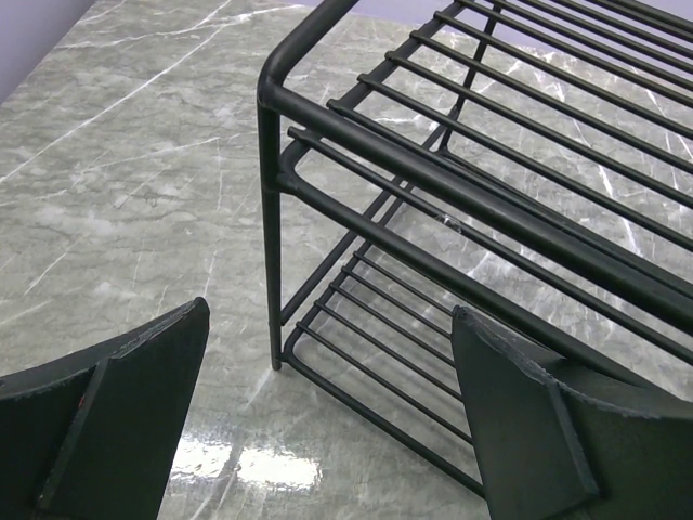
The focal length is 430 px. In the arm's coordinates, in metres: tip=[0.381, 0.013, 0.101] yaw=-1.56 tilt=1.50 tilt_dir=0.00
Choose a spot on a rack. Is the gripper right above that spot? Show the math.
Rack: pixel (622, 228)
Going straight down, the gripper lands at: (328, 313)
Gap right in the picture ~ 0.221 m
Gap up in the picture ~ 0.133 m
Picture right, in the arm's axes = (cos(yaw), sin(yaw)) = (cos(-1.56), sin(-1.56)) = (0.011, -1.000)
Picture up, in the arm's axes = (-sin(yaw), cos(yaw)) = (1.000, 0.011)
Move = gap right * picture right + gap up * picture up = 0.221 * (0.011, -1.000) + 0.133 * (1.000, 0.011) = (0.135, -0.220) m
Target = tip + move = (0.381, 0.013) + (0.135, -0.220) = (0.516, -0.207) m
Length of the move = sqrt(0.135**2 + (-0.220)**2) = 0.258 m
Lined up (within 0.02 m)? 0.258 >= 0.02, so no
